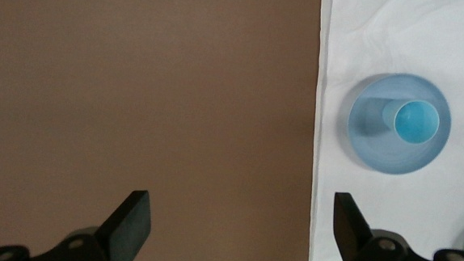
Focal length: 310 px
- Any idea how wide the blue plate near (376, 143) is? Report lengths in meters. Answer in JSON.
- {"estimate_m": 0.200}
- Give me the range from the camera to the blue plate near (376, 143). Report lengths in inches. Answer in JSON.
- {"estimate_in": 24.3}
